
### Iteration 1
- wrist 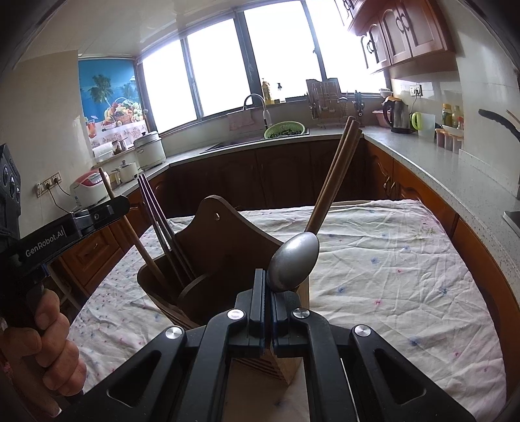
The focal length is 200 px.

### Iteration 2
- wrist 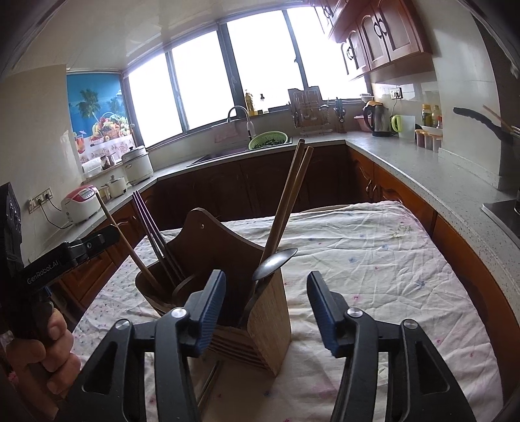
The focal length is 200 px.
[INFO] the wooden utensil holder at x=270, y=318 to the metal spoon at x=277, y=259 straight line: 63 millimetres.
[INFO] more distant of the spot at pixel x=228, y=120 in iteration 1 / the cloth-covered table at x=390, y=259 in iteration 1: The spot at pixel x=228, y=120 in iteration 1.
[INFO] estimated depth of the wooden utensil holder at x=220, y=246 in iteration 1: 167 millimetres.
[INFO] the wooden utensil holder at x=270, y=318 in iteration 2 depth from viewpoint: 156 millimetres.
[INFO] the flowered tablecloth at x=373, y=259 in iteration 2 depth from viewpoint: 308 millimetres.
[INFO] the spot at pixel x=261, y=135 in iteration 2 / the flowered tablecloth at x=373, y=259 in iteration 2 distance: 1445 millimetres.
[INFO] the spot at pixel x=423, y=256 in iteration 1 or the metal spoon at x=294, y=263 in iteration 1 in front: The metal spoon at x=294, y=263 in iteration 1.
